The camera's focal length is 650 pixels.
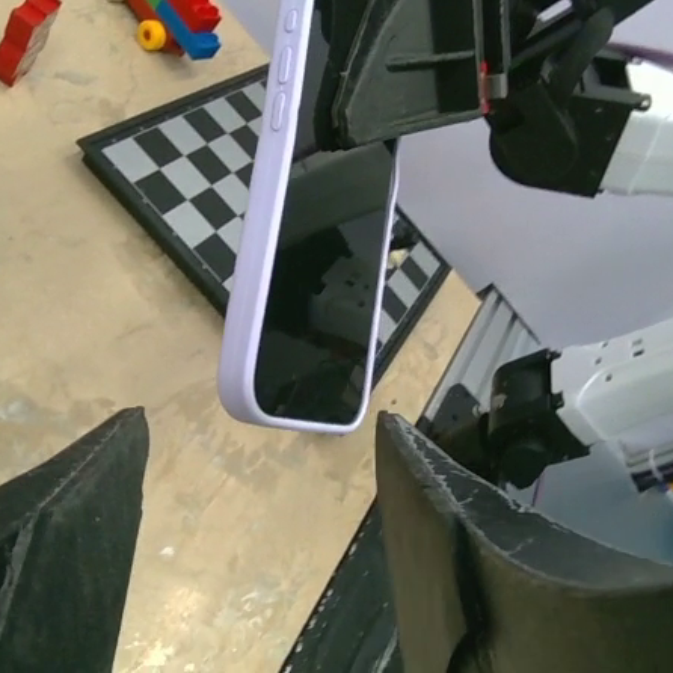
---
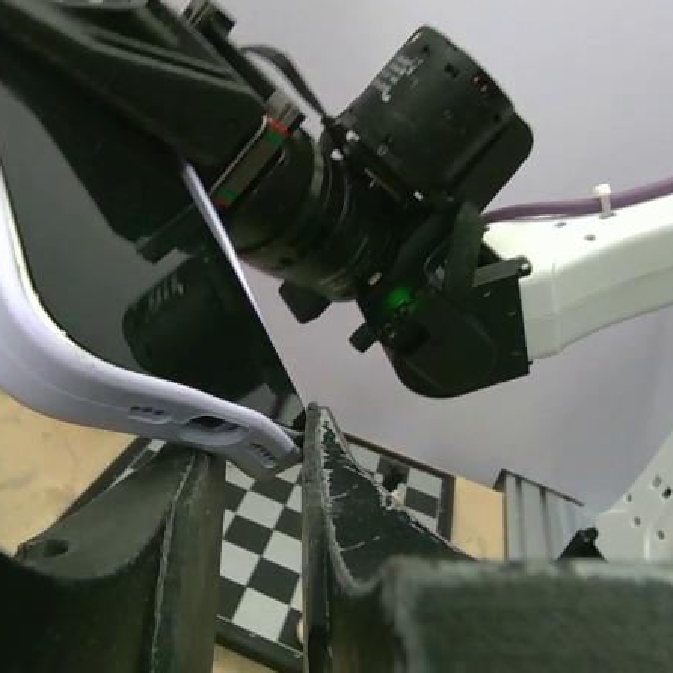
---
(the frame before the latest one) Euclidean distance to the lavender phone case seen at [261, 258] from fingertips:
4.8 centimetres
